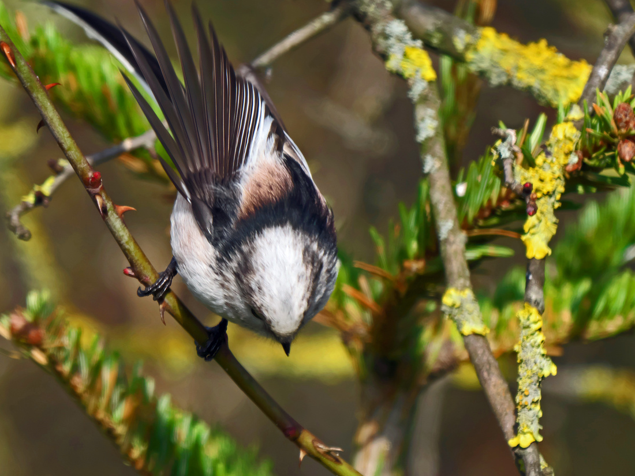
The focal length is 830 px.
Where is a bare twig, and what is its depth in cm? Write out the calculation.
Pixel: (64, 175)
Edge pixels: (6, 220), (152, 130)
Span in pixels = sqrt((152 - 6)^2 + (220 - 130)^2) = 172 px
Actual span: about 5.1 cm
Depth = focal length * actual span / span in pixels = 830 * 5.1 / 172 = 24.6 cm
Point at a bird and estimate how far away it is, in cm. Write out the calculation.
Pixel: (227, 183)
Edge pixels: (137, 2), (294, 335)
Span in pixels = sqrt((294 - 137)^2 + (335 - 2)^2) = 368 px
Actual span: about 12.7 cm
Depth = focal length * actual span / span in pixels = 830 * 12.7 / 368 = 28.6 cm
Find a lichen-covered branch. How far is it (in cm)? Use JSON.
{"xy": [451, 248], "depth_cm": 21.8}
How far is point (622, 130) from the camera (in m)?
0.191
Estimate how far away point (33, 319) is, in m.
0.219
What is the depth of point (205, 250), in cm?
28.7
